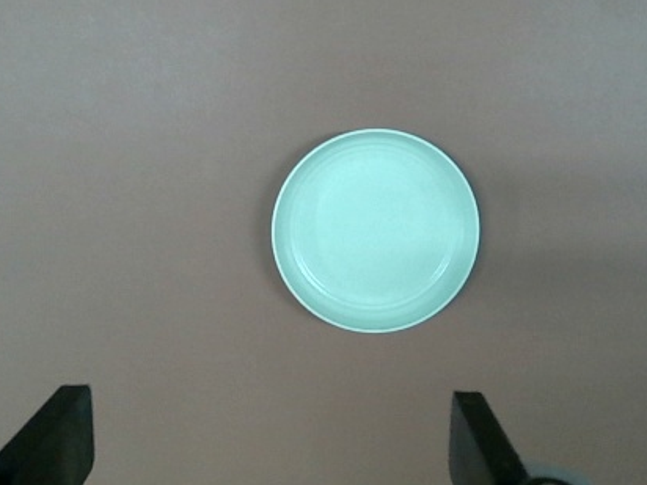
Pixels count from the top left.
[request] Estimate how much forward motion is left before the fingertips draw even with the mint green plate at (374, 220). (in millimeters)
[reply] 442 mm
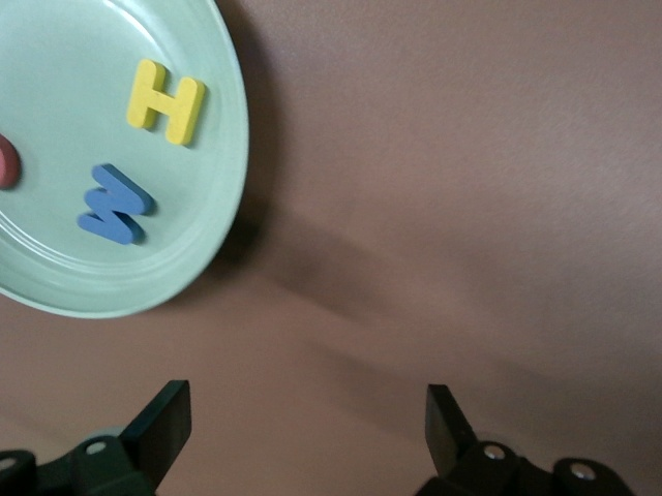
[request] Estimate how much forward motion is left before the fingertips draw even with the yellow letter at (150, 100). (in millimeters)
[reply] 33 mm
